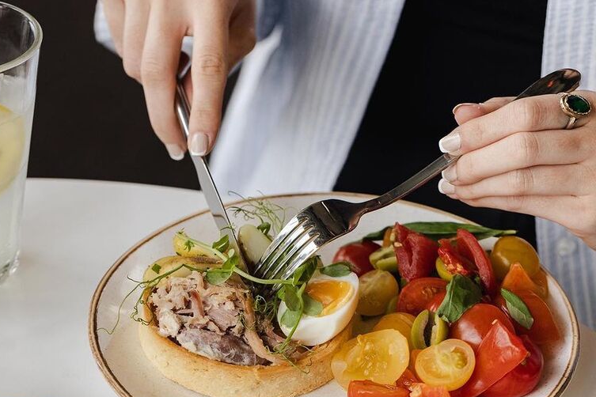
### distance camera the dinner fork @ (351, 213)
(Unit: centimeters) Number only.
75.6

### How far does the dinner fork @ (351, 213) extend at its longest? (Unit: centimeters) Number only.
19.8

